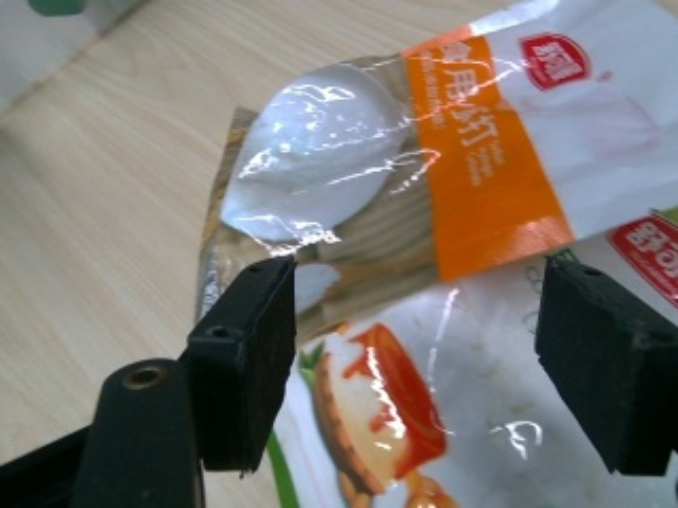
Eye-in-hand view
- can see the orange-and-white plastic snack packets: Yes
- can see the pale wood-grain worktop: Yes
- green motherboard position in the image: No green motherboard in this image
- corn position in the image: No corn in view
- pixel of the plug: No plug in view
